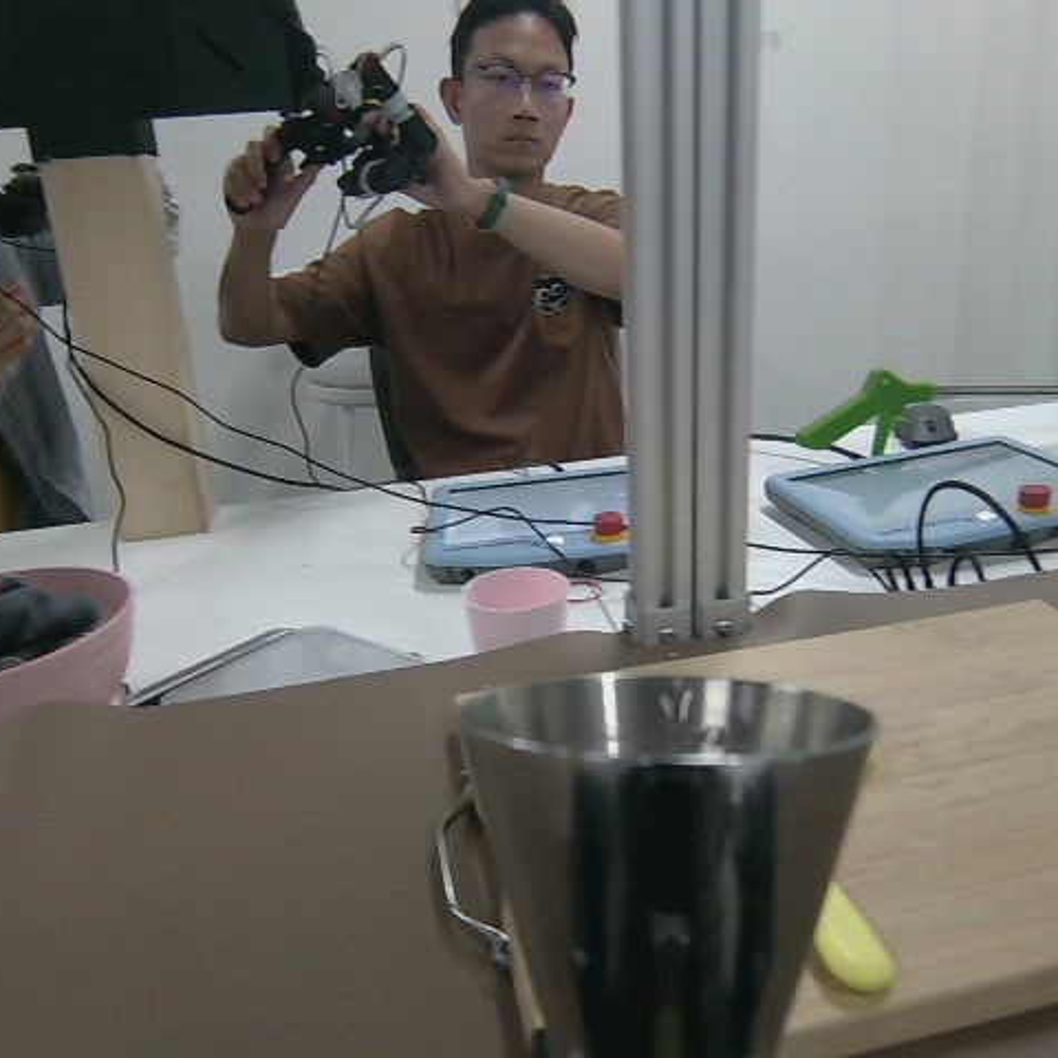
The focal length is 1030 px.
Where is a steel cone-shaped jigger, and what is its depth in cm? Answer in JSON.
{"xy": [666, 814], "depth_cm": 10.8}
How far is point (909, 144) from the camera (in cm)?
255.5
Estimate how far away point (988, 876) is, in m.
0.367
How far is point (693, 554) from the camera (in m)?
0.561
